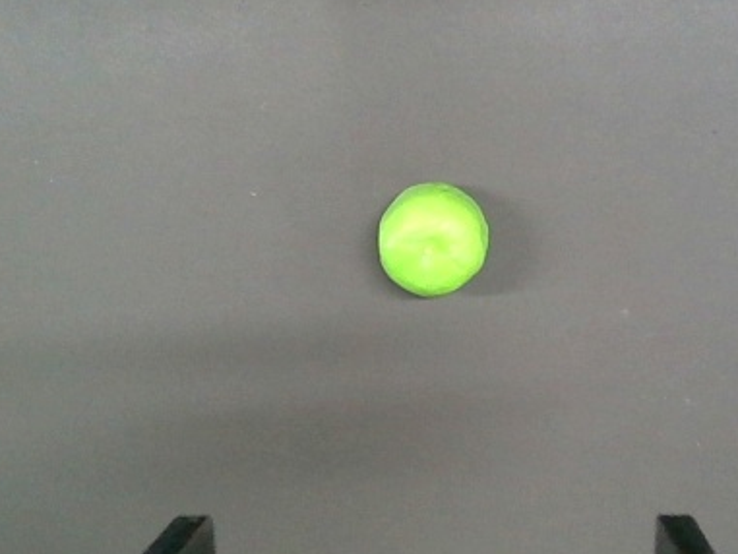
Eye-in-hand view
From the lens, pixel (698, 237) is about 0.529 m away.
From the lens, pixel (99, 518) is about 0.661 m away.
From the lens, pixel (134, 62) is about 0.569 m away.
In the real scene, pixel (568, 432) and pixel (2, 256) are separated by 0.462 m, point to point.
